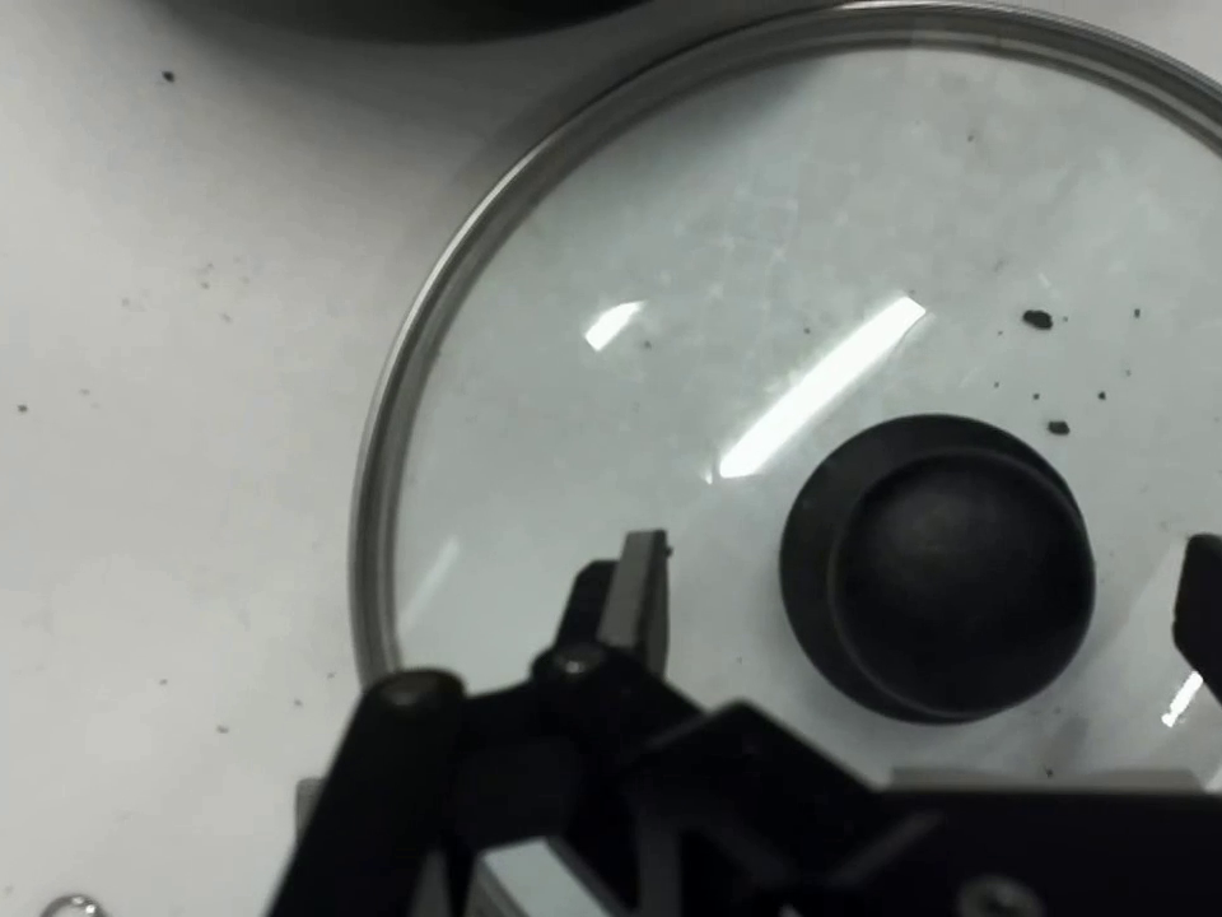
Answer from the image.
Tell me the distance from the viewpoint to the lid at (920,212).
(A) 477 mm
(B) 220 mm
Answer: (B)
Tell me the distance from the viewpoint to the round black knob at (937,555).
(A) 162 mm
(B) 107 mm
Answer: (A)
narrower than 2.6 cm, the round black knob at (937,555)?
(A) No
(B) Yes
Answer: (A)
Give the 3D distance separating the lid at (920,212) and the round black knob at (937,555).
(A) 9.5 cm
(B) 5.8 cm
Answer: (A)
